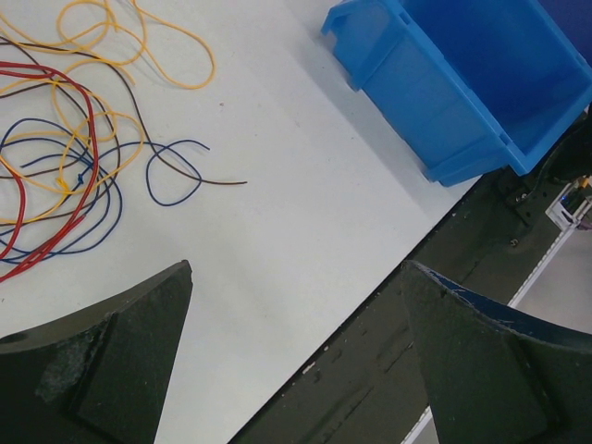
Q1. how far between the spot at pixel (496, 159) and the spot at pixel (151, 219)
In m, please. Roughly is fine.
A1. 0.32 metres

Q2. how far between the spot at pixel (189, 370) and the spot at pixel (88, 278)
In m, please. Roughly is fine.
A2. 0.12 metres

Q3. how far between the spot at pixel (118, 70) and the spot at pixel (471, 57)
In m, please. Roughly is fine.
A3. 0.39 metres

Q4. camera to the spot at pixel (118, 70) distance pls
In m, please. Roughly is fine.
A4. 0.35 metres

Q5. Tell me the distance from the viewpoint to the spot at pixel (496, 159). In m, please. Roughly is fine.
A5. 0.33 metres

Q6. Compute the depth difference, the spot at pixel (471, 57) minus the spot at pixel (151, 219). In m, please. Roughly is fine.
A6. 0.10 metres

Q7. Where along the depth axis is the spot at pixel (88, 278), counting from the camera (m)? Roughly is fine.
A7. 0.31 metres

